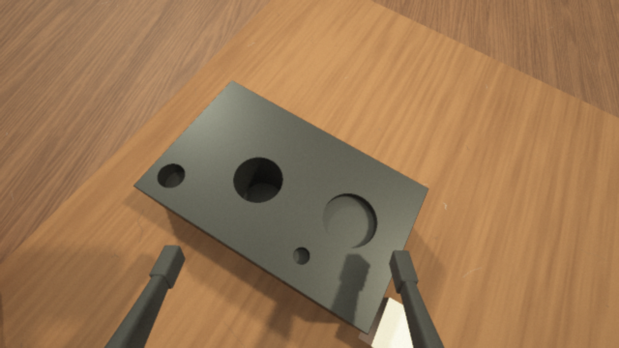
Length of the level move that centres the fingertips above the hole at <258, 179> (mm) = 47
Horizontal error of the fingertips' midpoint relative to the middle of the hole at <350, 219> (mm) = 42
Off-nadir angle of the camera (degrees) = 23
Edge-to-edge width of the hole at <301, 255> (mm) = 9
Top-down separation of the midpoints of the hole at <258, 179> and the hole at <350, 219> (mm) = 58
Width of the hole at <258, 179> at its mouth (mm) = 29
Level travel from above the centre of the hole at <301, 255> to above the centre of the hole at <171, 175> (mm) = 86
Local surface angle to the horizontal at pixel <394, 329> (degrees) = 0
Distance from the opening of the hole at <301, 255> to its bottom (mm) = 9
